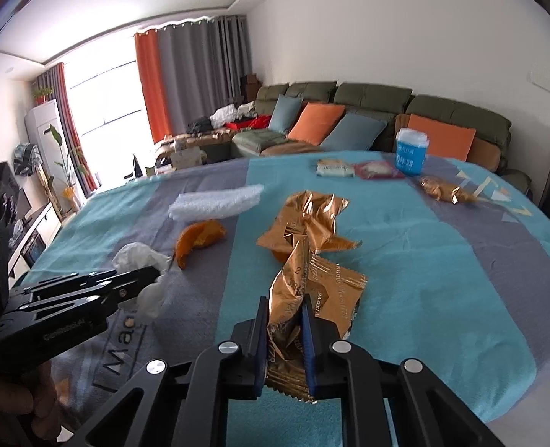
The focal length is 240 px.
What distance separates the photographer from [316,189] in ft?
1.03

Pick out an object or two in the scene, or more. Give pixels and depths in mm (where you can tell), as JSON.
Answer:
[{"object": "table", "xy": [453, 257], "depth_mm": 179}, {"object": "gold foil wrapper", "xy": [315, 298]}, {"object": "green sofa", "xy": [376, 108], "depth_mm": 1435}]

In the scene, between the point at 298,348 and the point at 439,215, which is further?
the point at 439,215

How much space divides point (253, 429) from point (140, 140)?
4205 mm

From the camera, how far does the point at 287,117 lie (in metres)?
2.10

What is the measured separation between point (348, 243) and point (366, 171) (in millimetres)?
220

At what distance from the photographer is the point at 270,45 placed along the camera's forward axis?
265.7 cm

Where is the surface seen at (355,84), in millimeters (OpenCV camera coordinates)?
(650, -1170, 1621)

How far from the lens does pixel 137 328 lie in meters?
0.15

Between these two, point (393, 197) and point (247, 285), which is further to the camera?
point (393, 197)

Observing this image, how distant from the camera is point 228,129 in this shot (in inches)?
101.64

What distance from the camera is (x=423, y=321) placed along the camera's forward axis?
13.2 cm

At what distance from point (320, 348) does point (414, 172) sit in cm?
37.3

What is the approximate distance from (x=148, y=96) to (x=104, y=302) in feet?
12.72

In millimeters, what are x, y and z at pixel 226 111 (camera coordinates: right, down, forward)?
(-651, -1519, 2856)

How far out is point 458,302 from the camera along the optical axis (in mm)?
137

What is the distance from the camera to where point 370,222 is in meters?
0.24

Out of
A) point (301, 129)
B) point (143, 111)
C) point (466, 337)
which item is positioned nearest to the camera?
point (466, 337)
